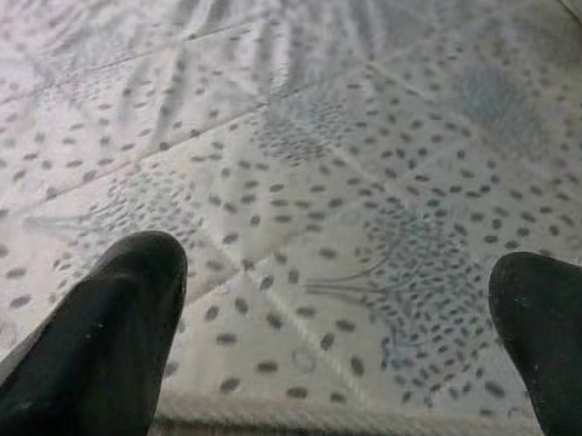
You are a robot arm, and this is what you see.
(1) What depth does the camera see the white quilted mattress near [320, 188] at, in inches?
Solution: 11.4 inches
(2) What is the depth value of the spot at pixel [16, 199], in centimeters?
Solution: 27.6 centimeters
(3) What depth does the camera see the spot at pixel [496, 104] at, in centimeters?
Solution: 36.2 centimeters
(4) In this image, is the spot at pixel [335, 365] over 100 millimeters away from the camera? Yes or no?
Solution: yes
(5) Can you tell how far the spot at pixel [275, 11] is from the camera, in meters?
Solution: 0.436 meters
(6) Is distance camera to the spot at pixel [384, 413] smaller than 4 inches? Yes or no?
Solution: no
